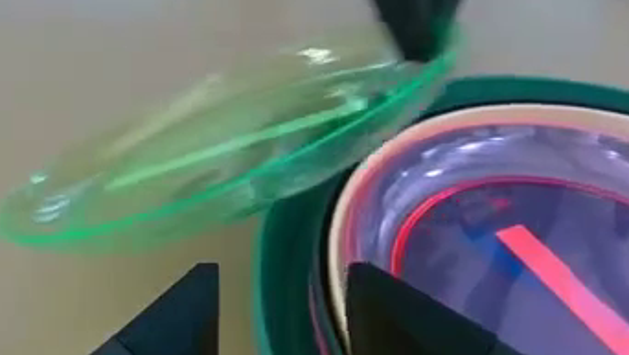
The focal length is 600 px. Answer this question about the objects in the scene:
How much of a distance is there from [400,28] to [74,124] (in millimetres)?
180

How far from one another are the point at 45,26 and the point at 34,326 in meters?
0.24

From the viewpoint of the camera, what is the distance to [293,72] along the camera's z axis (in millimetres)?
358

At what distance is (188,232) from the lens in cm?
25.4

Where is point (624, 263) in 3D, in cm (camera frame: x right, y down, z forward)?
(10.7, 3.1, 22.7)

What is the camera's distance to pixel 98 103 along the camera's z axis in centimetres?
31.8

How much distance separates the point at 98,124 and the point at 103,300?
11.6 centimetres

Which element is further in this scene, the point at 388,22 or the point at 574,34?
the point at 574,34

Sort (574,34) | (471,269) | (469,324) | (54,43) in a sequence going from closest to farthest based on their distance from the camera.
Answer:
(469,324)
(471,269)
(54,43)
(574,34)

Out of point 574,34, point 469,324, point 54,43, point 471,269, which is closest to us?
point 469,324

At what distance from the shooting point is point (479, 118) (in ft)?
0.82

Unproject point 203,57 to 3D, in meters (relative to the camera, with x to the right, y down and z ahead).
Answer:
(-0.070, -0.074, 0.366)

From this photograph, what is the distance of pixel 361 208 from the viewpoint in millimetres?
218

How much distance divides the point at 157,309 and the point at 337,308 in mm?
110

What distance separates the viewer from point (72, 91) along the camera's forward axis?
324 millimetres

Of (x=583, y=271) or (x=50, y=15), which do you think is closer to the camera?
(x=583, y=271)

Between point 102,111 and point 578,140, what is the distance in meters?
0.23

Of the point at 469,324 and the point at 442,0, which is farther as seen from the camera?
the point at 442,0

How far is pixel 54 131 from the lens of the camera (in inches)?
11.66

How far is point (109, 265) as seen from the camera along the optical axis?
0.782ft

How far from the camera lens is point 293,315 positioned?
189mm

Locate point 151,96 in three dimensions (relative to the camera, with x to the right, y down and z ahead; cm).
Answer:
(-9.3, -4.6, 32.9)
